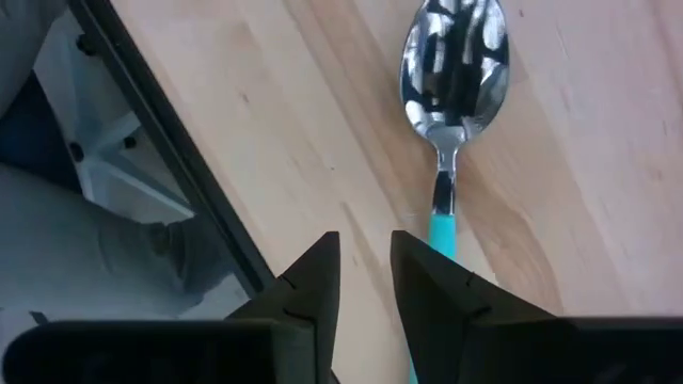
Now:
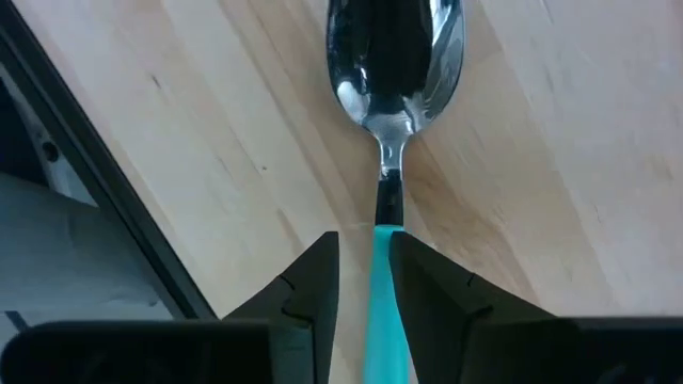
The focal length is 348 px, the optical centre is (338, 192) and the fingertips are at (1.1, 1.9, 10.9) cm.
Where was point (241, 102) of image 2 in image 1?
[316, 116]
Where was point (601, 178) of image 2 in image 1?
[608, 181]
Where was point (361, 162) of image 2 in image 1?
[415, 165]
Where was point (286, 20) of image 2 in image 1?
[358, 54]
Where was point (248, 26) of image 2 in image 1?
[326, 58]
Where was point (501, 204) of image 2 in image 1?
[526, 200]
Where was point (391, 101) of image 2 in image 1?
[449, 117]
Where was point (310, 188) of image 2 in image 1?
[370, 185]
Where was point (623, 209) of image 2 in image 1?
[626, 206]
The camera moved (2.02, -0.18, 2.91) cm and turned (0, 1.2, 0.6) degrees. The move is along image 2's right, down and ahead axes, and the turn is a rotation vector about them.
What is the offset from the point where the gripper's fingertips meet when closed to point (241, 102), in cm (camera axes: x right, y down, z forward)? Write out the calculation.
Match in image 1: (316, 116)
Lens distortion: small
Without the rotation = (316, 116) rotated by (0, -1.2, -0.6) degrees = (308, 116)
Parallax in x = 308 - 241 = 67 px
Pixels from centre = 308 - 338 = -30 px
Depth = (focal length * move right - pixels from centre * move ahead) / parallax = (348 * 2.02 - (-30) * 2.91) / 67 = (702.96 - (-87.3)) / 67 = 790.26 / 67 = 11.8 cm
Right of the camera = (x - centre x) * depth / focal length = (241 - 338) * 11.8 / 348 = -3.3 cm
Down from the camera = (y - centre y) * depth / focal length = (102 - 192) * 11.8 / 348 = -3.1 cm
Offset = (right, down, depth) - fingertips = (-3.3, -3.1, 11.8) - (1.1, 1.9, 10.9) = (-4.4, -5.0, 0.9) cm
Is that point where the fingertips would close? no
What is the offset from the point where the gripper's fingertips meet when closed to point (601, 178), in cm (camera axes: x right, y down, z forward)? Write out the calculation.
Match in image 1: (608, 181)
Lens distortion: small
Without the rotation = (608, 181) rotated by (0, -1.2, -0.6) degrees = (596, 178)
Parallax in x = 596 - 601 = -5 px, too small to triangulate
Estimated depth ≈ 10.1 cm
Right of the camera = (x - centre x) * depth / focal length = (601 - 338) * 10.1 / 348 = 7.6 cm
Down from the camera = (y - centre y) * depth / focal length = (178 - 192) * 10.1 / 348 = -0.4 cm
Offset = (right, down, depth) - fingertips = (7.6, -0.4, 10.1) - (1.1, 1.9, 10.9) = (6.5, -2.3, -0.8) cm
Is that point where the fingertips would close? no
